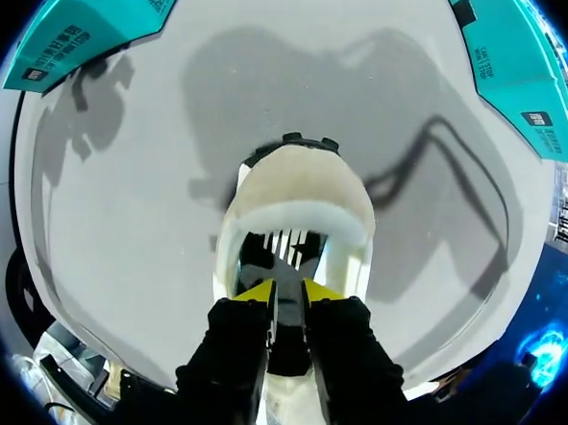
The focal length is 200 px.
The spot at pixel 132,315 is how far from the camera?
20.6cm
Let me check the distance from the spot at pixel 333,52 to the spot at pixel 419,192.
16.0cm
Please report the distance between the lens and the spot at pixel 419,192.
17.1cm
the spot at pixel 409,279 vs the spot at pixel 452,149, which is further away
the spot at pixel 409,279
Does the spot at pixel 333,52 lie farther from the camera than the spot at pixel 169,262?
nope
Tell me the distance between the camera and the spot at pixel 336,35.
13.6cm
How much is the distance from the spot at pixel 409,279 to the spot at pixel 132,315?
37.3cm
